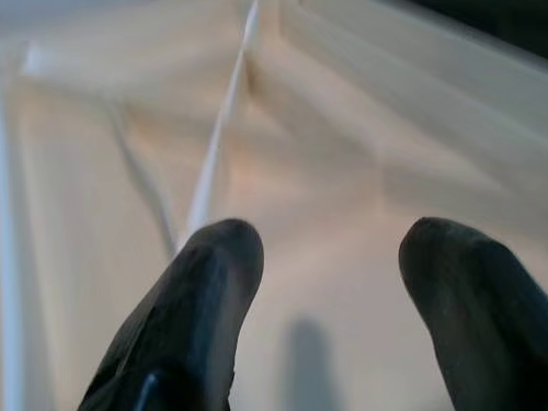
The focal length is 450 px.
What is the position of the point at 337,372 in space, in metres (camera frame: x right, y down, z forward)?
(0.020, 0.053, 0.141)

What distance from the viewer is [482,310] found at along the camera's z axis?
0.066 metres

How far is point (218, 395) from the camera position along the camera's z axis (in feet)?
0.227

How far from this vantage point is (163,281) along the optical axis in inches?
2.85

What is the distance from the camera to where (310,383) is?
142mm

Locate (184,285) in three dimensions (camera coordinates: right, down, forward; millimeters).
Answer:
(-14, 12, 70)

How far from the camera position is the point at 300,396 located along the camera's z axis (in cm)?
14.1

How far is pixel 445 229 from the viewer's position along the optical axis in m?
0.086

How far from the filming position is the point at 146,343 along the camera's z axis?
62mm

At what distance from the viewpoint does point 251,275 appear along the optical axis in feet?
0.295

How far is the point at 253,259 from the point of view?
9.2cm

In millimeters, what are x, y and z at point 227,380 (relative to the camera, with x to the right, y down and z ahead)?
(-8, 29, 76)
